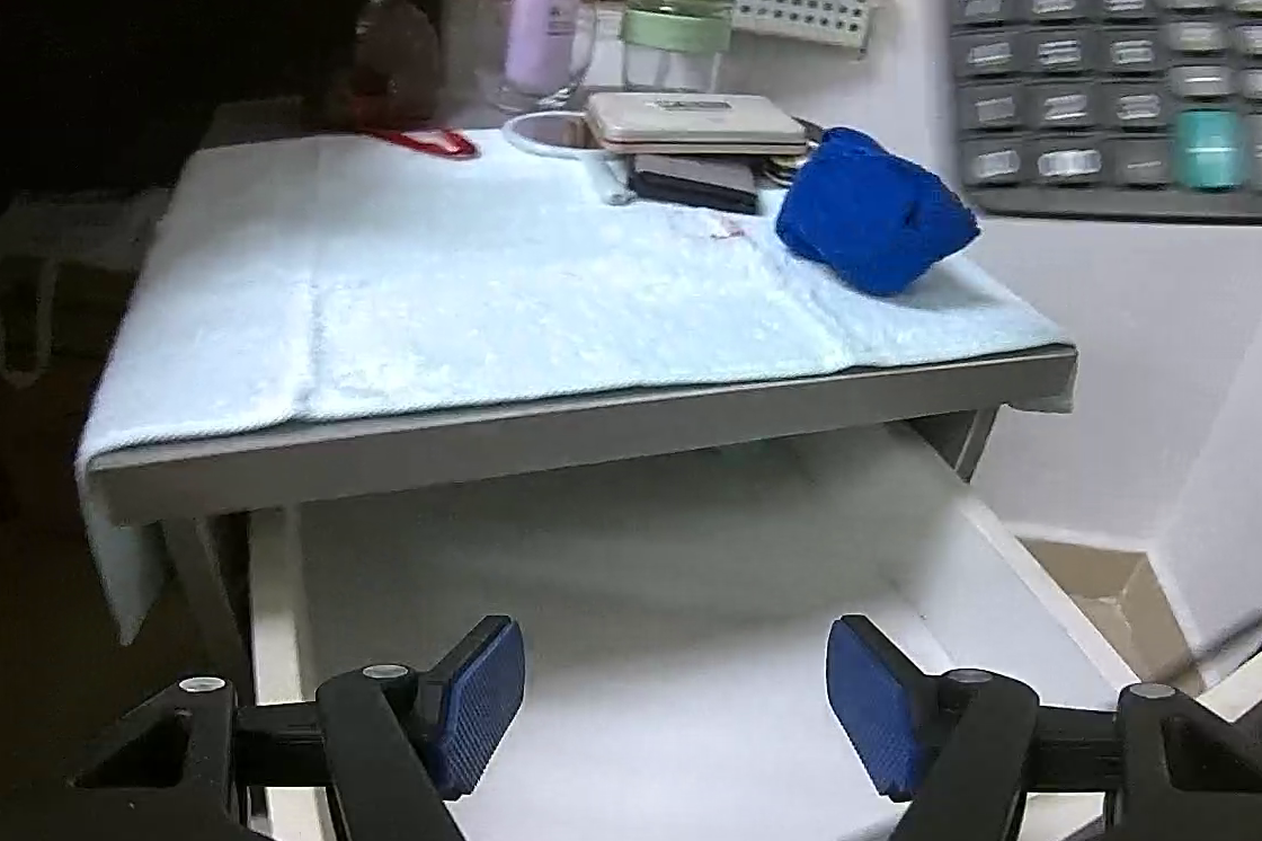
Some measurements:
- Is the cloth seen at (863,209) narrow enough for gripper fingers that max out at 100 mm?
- Yes
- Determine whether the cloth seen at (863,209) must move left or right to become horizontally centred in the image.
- Left
